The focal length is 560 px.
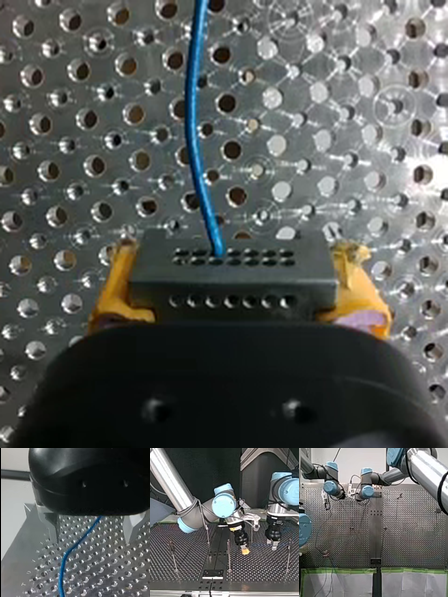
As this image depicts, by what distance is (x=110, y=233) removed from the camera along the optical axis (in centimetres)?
25.0

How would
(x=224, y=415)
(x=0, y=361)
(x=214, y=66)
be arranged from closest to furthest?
1. (x=224, y=415)
2. (x=214, y=66)
3. (x=0, y=361)

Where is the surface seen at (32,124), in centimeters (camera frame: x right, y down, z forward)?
(-8.2, -4.3, 24.3)

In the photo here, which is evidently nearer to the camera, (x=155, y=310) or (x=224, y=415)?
(x=224, y=415)

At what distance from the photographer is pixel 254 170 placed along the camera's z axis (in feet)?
0.800

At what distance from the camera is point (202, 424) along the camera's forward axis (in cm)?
7.0

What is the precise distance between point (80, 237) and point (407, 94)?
0.155 metres

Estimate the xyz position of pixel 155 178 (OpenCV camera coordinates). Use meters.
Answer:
(-0.030, -0.020, 0.245)

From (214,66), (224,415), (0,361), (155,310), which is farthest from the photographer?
(0,361)

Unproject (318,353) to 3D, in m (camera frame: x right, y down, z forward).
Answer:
(0.014, 0.019, 0.082)

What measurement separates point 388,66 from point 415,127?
2.8cm

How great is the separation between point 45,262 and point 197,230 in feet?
0.229

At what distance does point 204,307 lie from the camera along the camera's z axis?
0.114m

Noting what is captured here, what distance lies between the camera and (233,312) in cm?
11.5

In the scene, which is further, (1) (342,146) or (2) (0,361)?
(2) (0,361)

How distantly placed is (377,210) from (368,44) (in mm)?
70

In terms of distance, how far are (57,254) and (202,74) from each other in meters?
0.103

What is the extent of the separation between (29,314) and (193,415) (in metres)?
0.205

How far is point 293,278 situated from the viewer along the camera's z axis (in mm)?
112

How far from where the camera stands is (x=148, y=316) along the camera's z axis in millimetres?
115

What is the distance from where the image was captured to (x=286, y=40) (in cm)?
23.4

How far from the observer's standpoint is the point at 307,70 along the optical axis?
0.236 metres

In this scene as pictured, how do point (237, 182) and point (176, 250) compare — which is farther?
point (237, 182)
